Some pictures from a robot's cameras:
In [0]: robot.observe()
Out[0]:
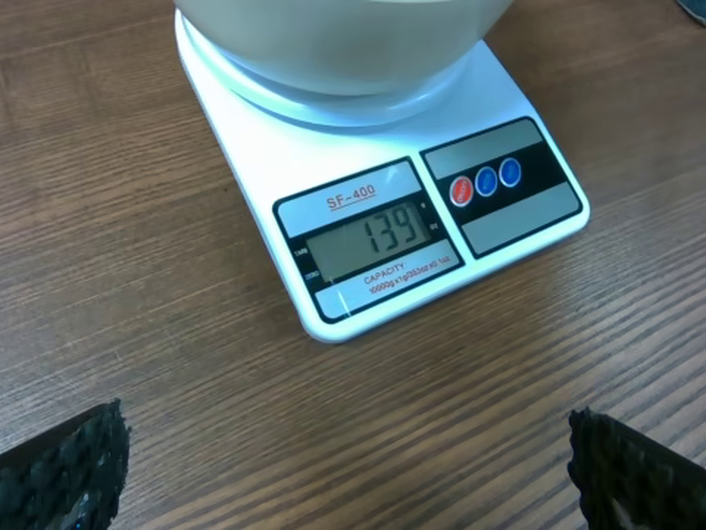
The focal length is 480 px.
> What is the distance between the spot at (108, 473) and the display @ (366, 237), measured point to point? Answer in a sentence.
The vector from the spot at (108, 473) to the display @ (366, 237) has a length of 13.2 cm.
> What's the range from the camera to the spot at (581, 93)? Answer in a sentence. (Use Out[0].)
The depth of the spot at (581, 93) is 28.5 cm.
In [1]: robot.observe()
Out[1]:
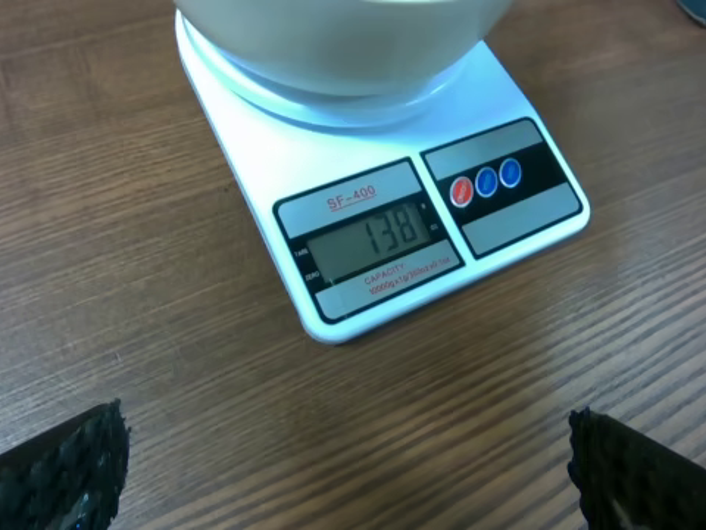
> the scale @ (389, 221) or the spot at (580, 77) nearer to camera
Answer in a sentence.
Of the scale @ (389, 221) and the spot at (580, 77), nearest the camera position is the scale @ (389, 221).
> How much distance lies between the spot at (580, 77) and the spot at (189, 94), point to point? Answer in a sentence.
The actual distance between the spot at (580, 77) and the spot at (189, 94) is close to 23.0 cm.
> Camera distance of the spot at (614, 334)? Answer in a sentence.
The camera sees the spot at (614, 334) at a depth of 22.4 cm.
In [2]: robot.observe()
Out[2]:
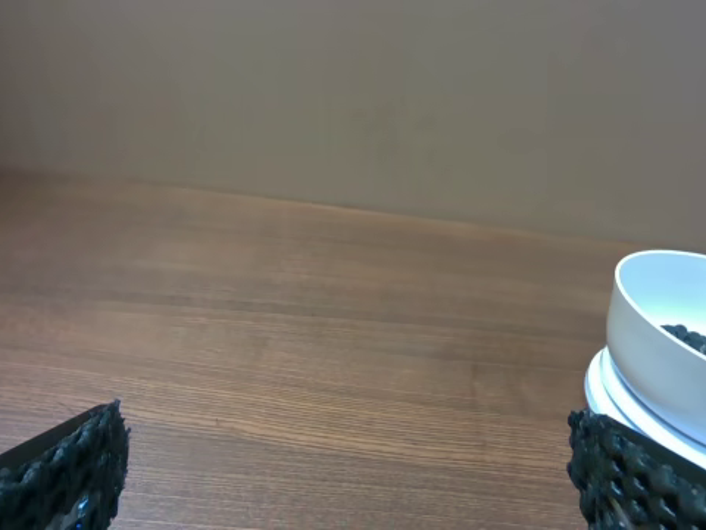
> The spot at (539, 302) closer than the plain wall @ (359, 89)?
yes
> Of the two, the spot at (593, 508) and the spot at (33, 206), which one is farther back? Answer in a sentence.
Depth comparison of the spot at (593, 508) and the spot at (33, 206): the farther is the spot at (33, 206).
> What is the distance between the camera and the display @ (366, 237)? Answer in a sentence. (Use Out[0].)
The display @ (366, 237) appears at a camera distance of 20.0 cm.
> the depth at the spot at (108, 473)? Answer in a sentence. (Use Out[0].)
The distance from the camera to the spot at (108, 473) is 9.0 cm.
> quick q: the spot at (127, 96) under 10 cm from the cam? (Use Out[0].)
no
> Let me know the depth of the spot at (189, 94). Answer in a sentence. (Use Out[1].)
The camera depth at the spot at (189, 94) is 23.8 cm.
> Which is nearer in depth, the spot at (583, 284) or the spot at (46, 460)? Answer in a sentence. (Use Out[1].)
When the spot at (583, 284) and the spot at (46, 460) are compared by distance to the camera, the closer is the spot at (46, 460).
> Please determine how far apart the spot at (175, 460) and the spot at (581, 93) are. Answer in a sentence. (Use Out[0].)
The distance of the spot at (175, 460) from the spot at (581, 93) is about 29.0 cm.
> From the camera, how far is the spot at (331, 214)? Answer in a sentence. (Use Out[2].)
Looking through the camera, the spot at (331, 214) is about 59.6 cm away.
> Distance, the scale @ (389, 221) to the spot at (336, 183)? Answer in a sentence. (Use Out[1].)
The direct distance between the scale @ (389, 221) and the spot at (336, 183) works out to 2.8 cm.
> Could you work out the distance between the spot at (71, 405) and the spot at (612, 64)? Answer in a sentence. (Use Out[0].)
Measured in 3D, the distance from the spot at (71, 405) to the spot at (612, 64) is 34.7 cm.
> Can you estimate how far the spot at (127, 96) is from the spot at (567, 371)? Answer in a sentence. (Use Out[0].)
The segment joining the spot at (567, 371) and the spot at (127, 96) has a length of 24.4 cm.
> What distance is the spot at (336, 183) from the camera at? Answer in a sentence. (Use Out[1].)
The spot at (336, 183) lies at roughly 20.4 cm from the camera.
